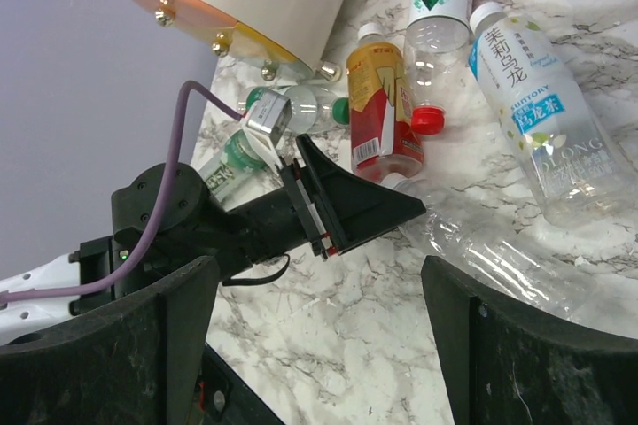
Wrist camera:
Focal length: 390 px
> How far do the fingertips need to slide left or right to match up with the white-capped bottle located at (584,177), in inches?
6.8 right
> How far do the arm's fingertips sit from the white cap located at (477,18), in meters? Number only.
0.315
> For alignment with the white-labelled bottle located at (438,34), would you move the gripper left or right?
right
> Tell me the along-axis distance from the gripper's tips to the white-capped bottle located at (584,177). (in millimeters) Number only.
98
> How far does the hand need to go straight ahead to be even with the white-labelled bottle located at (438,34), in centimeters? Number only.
28.3
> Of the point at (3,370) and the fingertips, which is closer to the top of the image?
the fingertips
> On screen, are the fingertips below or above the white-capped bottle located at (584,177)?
below
